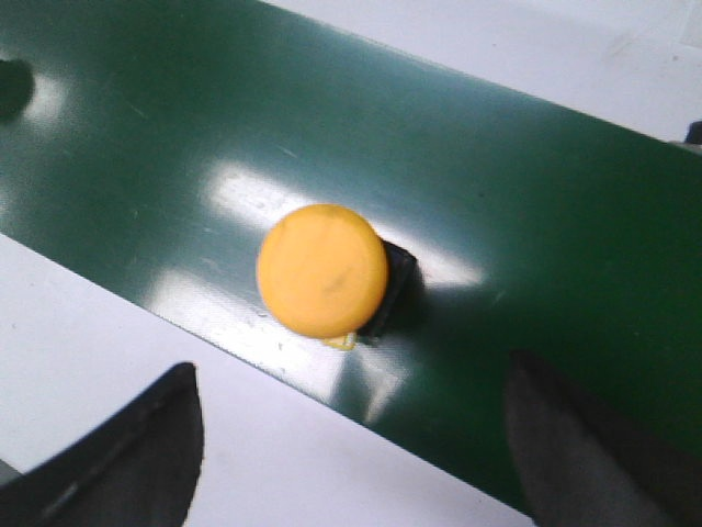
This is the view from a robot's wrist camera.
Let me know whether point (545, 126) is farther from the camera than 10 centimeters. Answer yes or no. Yes.
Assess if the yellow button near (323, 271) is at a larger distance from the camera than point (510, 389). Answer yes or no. Yes.
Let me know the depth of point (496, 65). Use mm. Roughly 291 millimeters.
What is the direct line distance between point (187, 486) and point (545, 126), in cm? Roughly 18.1 centimeters.
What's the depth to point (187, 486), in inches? Roughly 4.1 inches.
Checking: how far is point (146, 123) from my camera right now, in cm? Roughly 24.6 centimeters.
